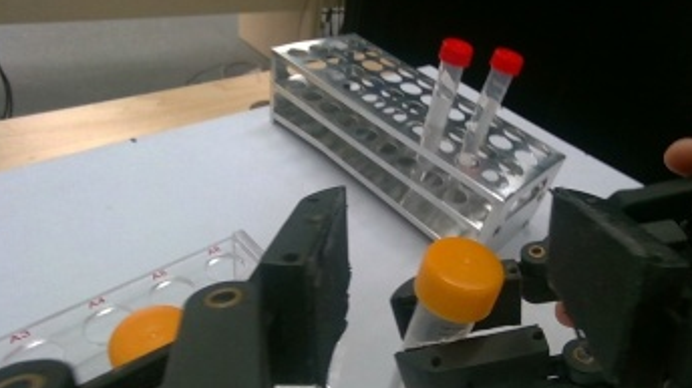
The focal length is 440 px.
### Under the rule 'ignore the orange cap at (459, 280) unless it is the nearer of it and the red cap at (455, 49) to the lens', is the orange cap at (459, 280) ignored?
No

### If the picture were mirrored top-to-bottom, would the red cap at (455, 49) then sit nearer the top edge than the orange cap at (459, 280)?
No

